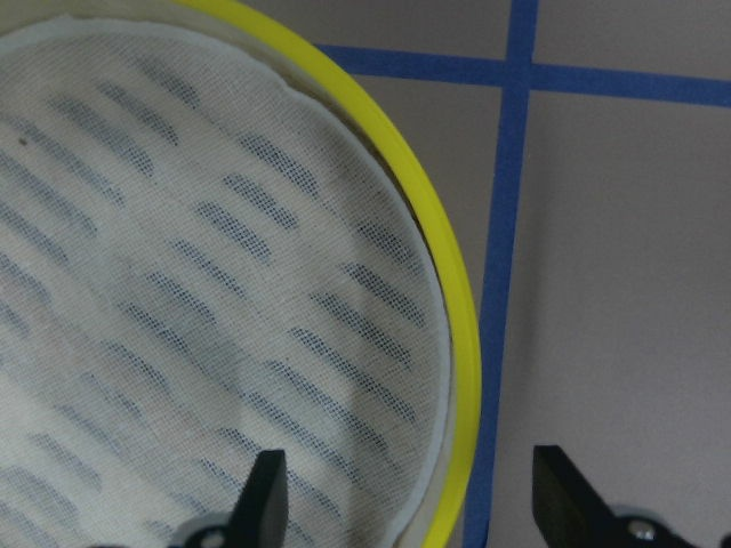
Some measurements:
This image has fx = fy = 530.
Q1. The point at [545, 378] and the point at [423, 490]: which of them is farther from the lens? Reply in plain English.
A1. I'd go with the point at [545, 378].

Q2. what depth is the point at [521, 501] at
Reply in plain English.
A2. Its depth is about 202mm.

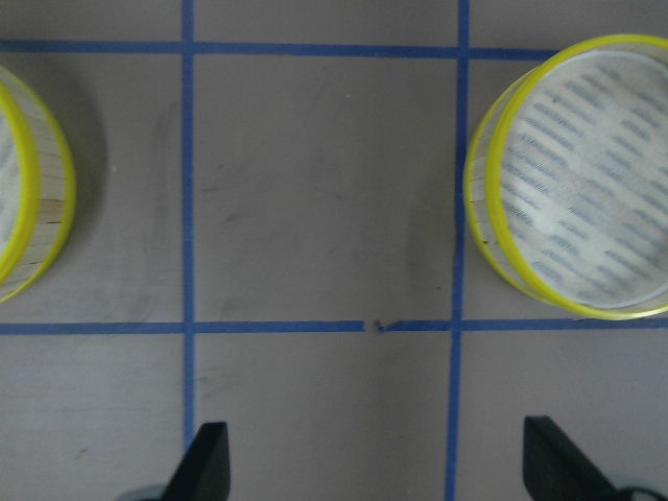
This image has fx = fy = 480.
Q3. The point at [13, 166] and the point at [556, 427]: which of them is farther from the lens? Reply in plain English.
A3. I'd go with the point at [13, 166].

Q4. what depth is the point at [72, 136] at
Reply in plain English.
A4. Its depth is about 406mm.

